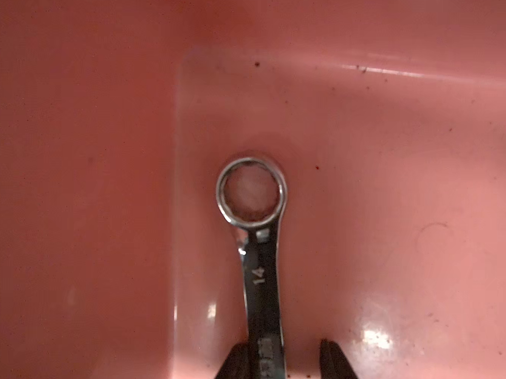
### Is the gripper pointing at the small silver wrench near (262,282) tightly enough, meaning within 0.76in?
No

